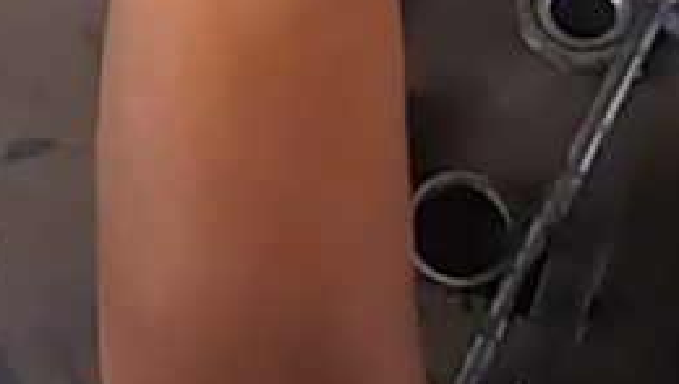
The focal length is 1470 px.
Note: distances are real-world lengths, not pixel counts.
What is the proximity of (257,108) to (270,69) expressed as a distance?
12 mm

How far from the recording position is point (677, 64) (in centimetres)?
51.0

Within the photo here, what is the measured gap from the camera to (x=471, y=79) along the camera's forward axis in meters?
0.531

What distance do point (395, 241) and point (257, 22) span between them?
101mm

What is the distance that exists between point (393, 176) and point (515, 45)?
0.701ft

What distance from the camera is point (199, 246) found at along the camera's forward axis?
0.305 metres

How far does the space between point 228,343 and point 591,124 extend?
200mm

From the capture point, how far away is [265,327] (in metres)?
0.323

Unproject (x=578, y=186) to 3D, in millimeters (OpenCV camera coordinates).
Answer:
(78, -2, 484)

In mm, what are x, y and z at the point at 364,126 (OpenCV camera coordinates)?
(5, -13, 297)

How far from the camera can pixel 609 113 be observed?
48.8 centimetres

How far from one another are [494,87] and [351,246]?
221mm

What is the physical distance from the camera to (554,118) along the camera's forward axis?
20.29 inches

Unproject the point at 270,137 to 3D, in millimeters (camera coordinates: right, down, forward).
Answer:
(-13, -10, 279)

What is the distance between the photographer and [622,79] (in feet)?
1.606

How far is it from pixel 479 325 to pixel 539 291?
2.4 cm

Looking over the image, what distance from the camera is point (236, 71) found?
0.860 ft

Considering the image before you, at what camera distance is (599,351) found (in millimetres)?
520
